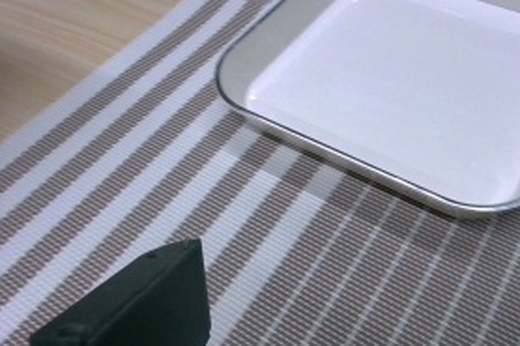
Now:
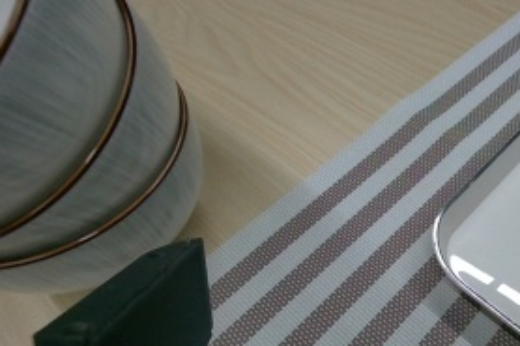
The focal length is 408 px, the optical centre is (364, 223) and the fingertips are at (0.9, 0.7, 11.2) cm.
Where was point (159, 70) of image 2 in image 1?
out of view
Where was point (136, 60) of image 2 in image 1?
out of view
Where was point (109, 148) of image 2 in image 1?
out of view
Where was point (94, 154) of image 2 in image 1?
out of view
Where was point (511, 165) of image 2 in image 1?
[311, 14]
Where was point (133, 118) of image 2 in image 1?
out of view
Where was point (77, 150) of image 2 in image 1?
out of view
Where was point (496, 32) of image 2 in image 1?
out of view
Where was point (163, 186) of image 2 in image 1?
out of view
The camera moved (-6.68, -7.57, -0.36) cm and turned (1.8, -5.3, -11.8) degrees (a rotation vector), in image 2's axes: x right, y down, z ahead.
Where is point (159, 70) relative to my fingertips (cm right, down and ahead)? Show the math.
In image 1: out of view, so can't triangulate
Depth ≈ 14.8 cm
Right of the camera = (x - centre x) * depth / focal length = (159 - 364) * 14.8 / 408 = -7.4 cm
Down from the camera = (y - centre y) * depth / focal length = (70 - 223) * 14.8 / 408 = -5.5 cm
Offset = (right, down, depth) - fingertips = (-7.4, -5.5, 14.8) - (0.9, 0.7, 11.2) = (-8.3, -6.2, 3.6) cm
If I closed now, would that point be between the fingertips? no
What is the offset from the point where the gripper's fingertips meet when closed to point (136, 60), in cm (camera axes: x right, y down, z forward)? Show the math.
In image 1: out of view, so can't triangulate
Depth ≈ 13.3 cm
Right of the camera = (x - centre x) * depth / focal length = (136 - 364) * 13.3 / 408 = -7.4 cm
Down from the camera = (y - centre y) * depth / focal length = (60 - 223) * 13.3 / 408 = -5.3 cm
Offset = (right, down, depth) - fingertips = (-7.4, -5.3, 13.3) - (0.9, 0.7, 11.2) = (-8.3, -6.0, 2.1) cm
If I closed now, would that point be between the fingertips? no
